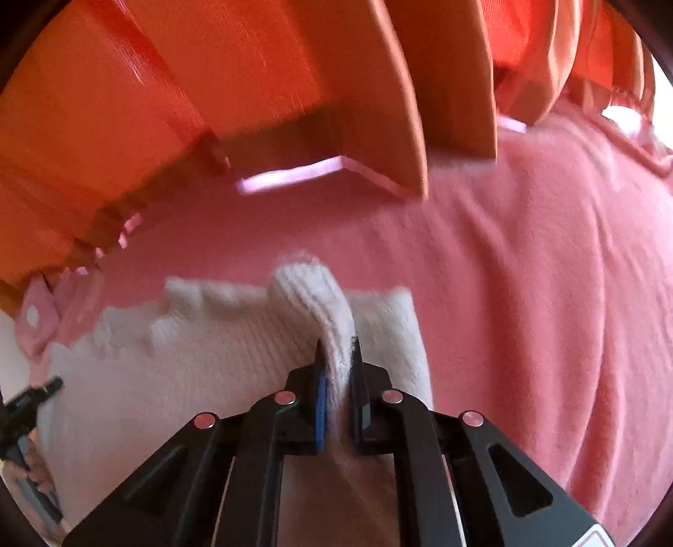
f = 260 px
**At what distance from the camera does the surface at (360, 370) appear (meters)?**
about 0.097 m

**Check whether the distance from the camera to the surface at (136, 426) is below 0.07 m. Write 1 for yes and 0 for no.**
0

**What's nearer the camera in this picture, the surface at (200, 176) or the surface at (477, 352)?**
the surface at (477, 352)

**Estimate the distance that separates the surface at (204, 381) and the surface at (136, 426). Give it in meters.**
about 0.094 m

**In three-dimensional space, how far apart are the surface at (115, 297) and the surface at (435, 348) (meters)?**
about 0.404 m

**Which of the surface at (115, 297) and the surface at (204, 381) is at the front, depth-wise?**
the surface at (204, 381)

